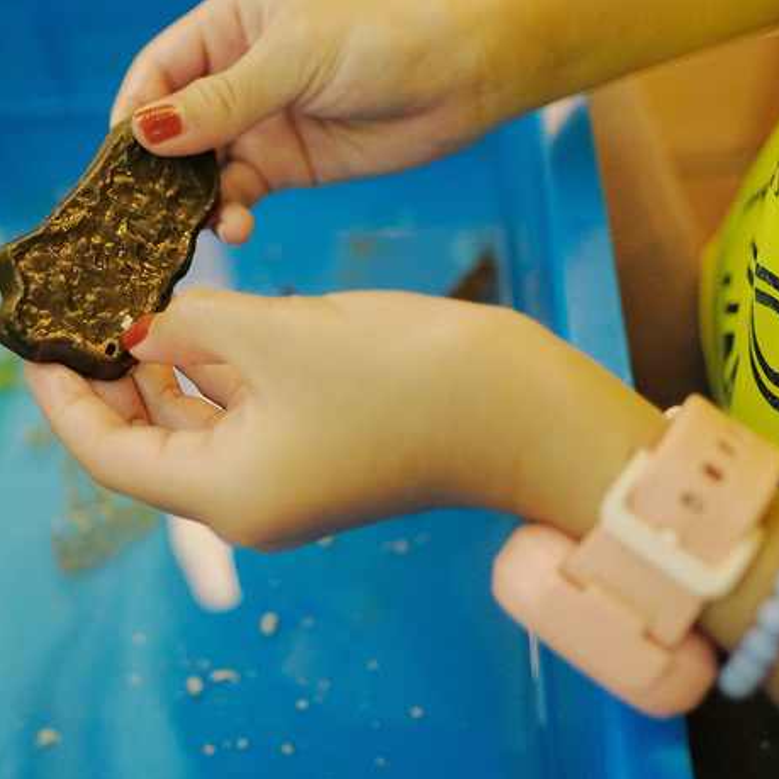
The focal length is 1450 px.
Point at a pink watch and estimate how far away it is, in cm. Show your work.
Pixel: (650, 562)
Endpoints: (571, 662), (747, 430)
Size in pixels = sqrt((747 - 571)^2 + (662 - 430)^2) = 291 px
Actual size ≈ 6.5 cm
Distance from the camera = focal length * actual size / size in pixels = 1450 * 6.5 / 291 = 32.4 cm
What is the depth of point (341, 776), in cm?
42.0
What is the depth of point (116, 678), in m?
0.442
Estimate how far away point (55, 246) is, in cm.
41.8
